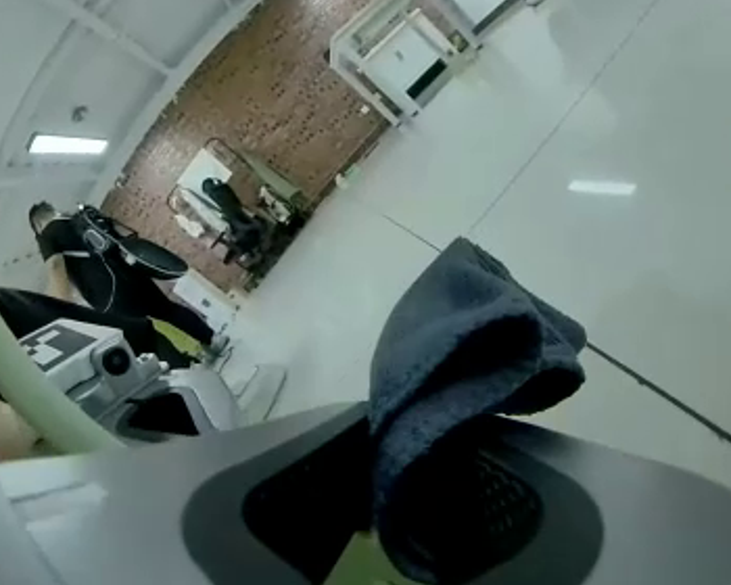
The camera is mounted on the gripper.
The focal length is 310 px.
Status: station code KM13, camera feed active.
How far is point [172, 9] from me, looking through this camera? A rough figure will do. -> 2.5 metres
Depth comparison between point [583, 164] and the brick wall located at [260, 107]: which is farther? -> The brick wall located at [260, 107]
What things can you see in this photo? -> I can see a dark cloth, a gripper, a person in dark clothes, a brick wall, a pale shiny floor and ceiling lights.
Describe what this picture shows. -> A tilted wrist-camera view shows a dark cloth at a gripper in a large room with a pale shiny floor, with a person in black and a brick wall in the background.
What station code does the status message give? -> The station code is KM13.
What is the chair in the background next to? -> The dark chair is next to the brick wall.
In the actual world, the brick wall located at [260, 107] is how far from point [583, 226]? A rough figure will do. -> 4.3 metres
